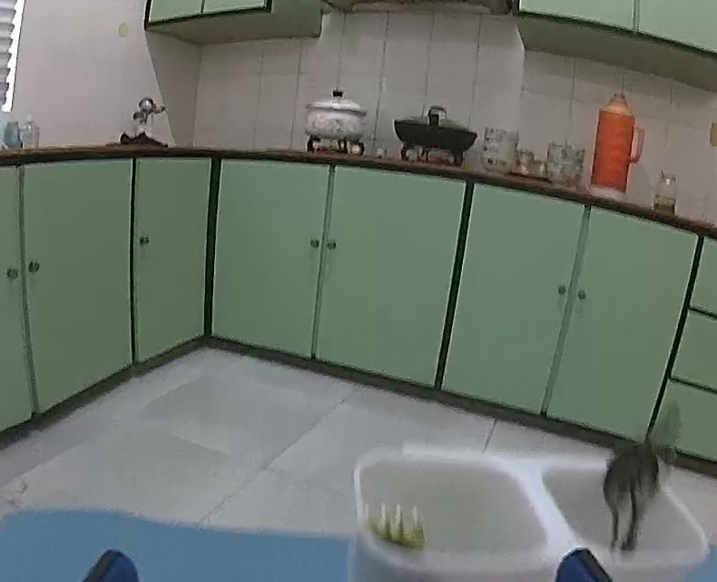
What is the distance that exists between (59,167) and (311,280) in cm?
95.0

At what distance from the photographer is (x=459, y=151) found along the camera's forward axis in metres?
1.969

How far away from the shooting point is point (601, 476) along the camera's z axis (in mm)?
234

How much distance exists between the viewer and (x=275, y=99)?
2.497 m

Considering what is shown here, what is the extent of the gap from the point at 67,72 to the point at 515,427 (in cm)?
210.6

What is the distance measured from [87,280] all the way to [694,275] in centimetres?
179.6

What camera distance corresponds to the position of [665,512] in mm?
213

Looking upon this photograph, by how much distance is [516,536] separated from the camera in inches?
8.16

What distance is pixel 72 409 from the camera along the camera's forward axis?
4.997 ft

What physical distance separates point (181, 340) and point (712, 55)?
2.114m

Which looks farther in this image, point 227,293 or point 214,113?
point 214,113

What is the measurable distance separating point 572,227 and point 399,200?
55.0 cm

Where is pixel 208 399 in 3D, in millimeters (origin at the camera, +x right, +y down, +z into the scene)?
(-477, 335, 1700)

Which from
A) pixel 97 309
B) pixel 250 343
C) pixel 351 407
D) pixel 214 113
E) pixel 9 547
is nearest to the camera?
pixel 9 547

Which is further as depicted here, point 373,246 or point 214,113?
point 214,113

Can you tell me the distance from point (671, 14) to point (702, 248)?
77.6cm

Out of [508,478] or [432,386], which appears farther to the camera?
[432,386]

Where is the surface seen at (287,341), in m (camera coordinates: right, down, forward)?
(-0.263, 0.185, 2.050)

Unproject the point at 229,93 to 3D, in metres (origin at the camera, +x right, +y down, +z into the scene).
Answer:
(-0.614, -0.992, 2.578)

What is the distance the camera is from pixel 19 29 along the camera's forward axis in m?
1.586

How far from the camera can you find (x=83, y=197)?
1.444 metres

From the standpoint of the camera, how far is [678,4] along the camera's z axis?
1.424 metres

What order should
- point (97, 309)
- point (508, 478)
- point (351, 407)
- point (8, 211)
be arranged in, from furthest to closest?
point (351, 407)
point (97, 309)
point (8, 211)
point (508, 478)
